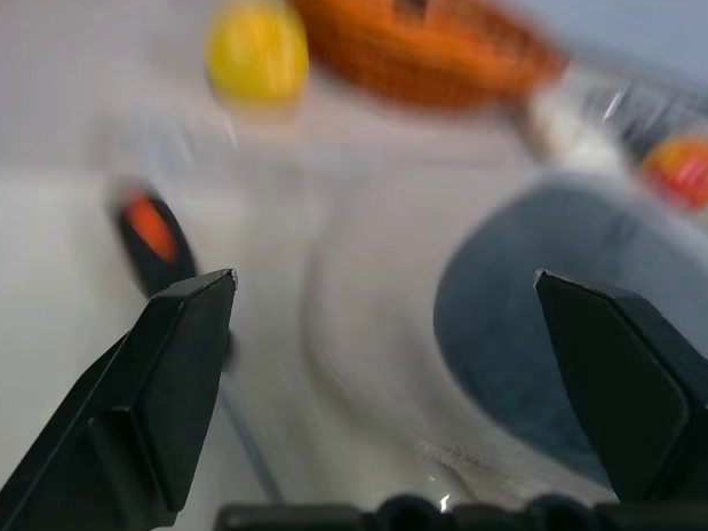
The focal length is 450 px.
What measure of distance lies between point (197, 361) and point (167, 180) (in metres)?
0.142

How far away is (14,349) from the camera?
135 millimetres

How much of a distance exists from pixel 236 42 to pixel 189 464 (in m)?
0.220

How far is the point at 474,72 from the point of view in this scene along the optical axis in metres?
0.293

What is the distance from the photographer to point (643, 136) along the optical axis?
1.351 ft

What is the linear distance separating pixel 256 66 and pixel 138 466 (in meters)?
0.222

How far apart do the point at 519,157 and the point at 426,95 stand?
0.300ft

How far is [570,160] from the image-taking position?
34.3 cm

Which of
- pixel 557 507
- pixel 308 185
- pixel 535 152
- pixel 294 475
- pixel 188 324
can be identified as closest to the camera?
pixel 557 507

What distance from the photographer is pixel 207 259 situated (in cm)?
17.6

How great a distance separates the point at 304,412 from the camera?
146mm

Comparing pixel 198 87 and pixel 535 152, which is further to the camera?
pixel 535 152

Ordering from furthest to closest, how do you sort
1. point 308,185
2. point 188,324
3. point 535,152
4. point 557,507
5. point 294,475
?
point 535,152 > point 308,185 > point 294,475 > point 188,324 > point 557,507

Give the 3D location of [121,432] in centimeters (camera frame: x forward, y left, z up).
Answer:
(6.1, 3.2, -2.3)

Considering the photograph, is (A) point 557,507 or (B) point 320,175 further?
(B) point 320,175

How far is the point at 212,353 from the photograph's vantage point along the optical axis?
8.8 cm

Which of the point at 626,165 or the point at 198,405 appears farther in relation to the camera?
the point at 626,165

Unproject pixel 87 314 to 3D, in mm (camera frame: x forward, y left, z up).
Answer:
(148, 89, -16)

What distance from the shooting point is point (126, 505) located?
63mm

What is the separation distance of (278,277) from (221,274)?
80mm

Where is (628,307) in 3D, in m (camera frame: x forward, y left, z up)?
(0.077, -0.047, -0.007)

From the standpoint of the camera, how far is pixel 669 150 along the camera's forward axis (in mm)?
354

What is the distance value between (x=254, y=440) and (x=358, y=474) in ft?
0.111
